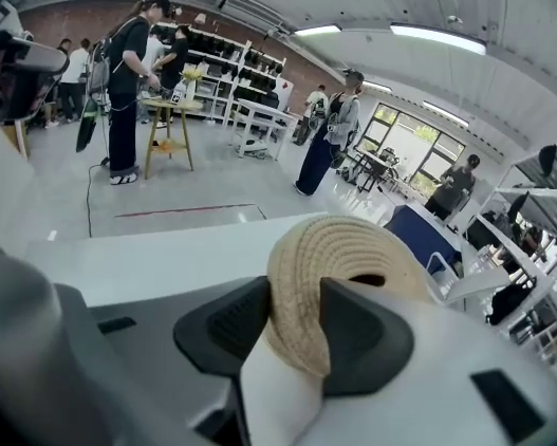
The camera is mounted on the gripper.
Q: Find the distance between point (x=180, y=205) and the camera.
A: Maybe 1.25 m.
Q: Depth-wise, which is further back, point (x=394, y=98) or point (x=259, y=190)?
A: Farther: point (x=394, y=98)
Q: Hey, which is nearer the camera, point (x=237, y=58) or point (x=159, y=168)?
A: Point (x=159, y=168) sits closer.
Q: Quick one: point (x=292, y=99) or point (x=322, y=196), which is farther out from the camera?
A: Point (x=292, y=99) is further.
Q: Determine the distance from point (x=259, y=190) to point (x=292, y=99).
A: Roughly 3.97 m in a straight line.
Q: What's the spatial distance between point (x=237, y=58) and point (x=159, y=168)?
A: Best guess: 3.11 m.
